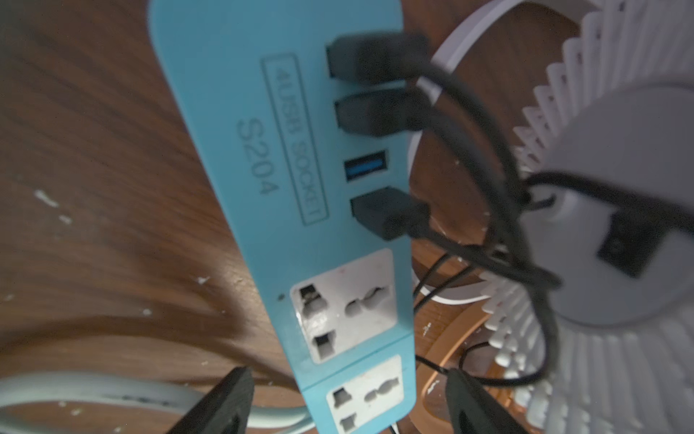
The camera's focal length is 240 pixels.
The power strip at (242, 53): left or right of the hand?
left
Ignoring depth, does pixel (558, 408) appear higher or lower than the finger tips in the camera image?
lower
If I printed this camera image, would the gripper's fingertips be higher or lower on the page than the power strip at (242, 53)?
lower
